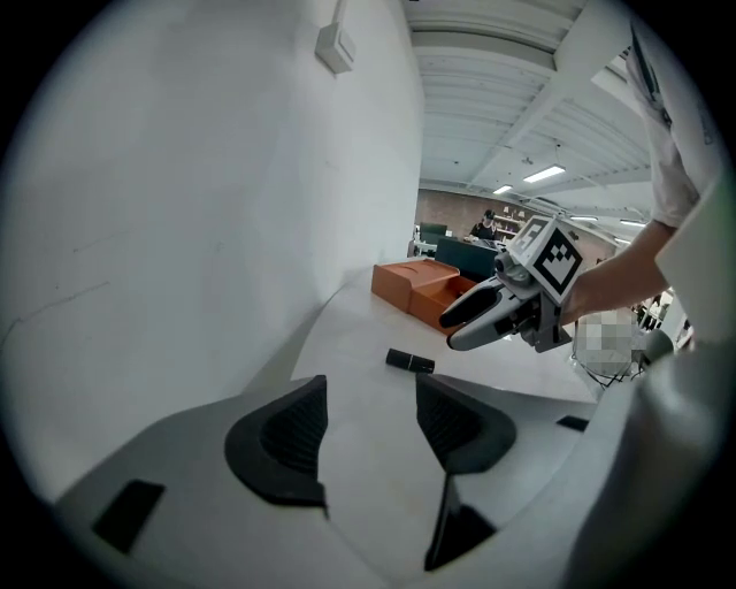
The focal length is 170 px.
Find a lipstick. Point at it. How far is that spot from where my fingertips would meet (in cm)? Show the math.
Where the fingertips would meet: at (380, 373), depth ≈ 11.0 cm
Lipstick: at (408, 362), depth ≈ 24.0 cm
Forward = object depth − fingertip depth = 24.0 − 11.0 = 13.0 cm
Right of the fingertips ≈ 5.1 cm
Down from the fingertips ≈ 4.8 cm
Distance = √(forward² + right² + down²) = √(13.0² + 5.1² + 4.8²) = 14.8 cm
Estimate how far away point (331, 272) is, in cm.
42.9
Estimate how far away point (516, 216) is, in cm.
326.0
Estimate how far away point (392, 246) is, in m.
1.06
